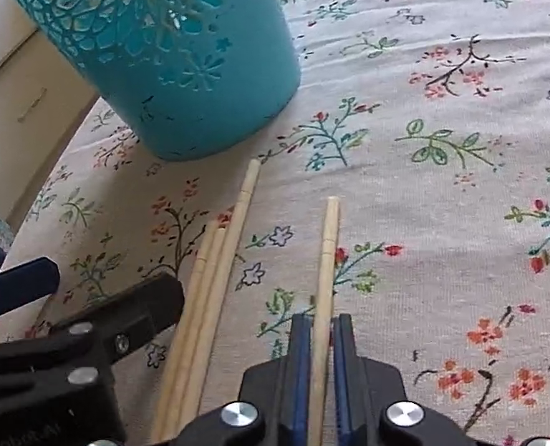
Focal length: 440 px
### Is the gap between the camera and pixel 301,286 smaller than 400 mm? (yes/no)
Yes

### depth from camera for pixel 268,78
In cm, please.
20.6

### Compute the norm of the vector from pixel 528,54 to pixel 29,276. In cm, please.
26.2

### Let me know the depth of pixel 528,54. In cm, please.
17.2

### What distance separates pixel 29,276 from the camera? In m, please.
0.190

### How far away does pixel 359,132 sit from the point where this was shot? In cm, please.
18.3

